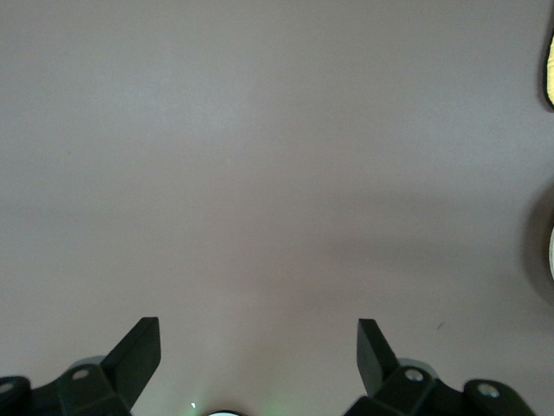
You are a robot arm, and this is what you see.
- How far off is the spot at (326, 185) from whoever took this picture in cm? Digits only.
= 59
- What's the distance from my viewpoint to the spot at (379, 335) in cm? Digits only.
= 13
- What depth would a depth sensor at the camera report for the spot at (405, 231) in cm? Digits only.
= 60
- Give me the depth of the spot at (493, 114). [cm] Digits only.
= 55
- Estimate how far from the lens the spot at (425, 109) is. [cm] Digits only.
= 55
